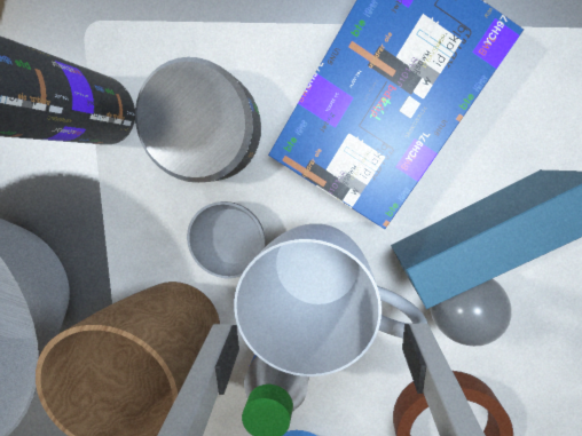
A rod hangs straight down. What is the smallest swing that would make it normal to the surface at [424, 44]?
0 degrees
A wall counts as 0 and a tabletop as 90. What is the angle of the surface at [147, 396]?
4 degrees
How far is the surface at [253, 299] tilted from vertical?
2 degrees
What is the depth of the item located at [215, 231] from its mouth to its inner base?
16 mm
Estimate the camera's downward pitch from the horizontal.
77 degrees
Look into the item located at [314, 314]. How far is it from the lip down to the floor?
86 mm
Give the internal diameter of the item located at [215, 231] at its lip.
59 mm
